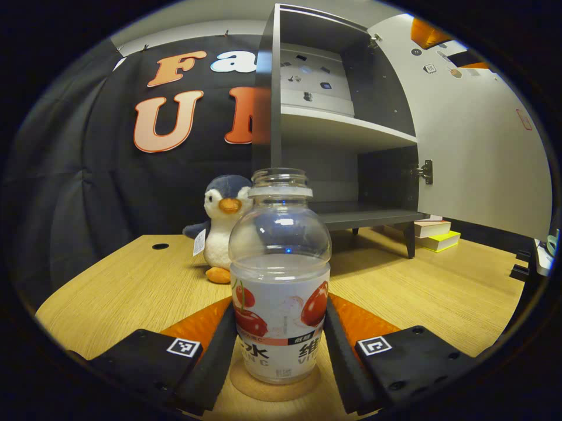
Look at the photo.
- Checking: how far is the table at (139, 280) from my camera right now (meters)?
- 0.283 meters.
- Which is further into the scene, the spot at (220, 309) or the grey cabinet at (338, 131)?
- The grey cabinet at (338, 131).
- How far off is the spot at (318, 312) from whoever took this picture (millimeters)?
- 97 millimeters.
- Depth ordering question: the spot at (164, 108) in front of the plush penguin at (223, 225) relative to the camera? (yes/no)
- No.
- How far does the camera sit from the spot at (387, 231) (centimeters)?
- 60.3 centimeters.
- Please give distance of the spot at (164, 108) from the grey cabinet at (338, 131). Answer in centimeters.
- 73.3 centimeters.
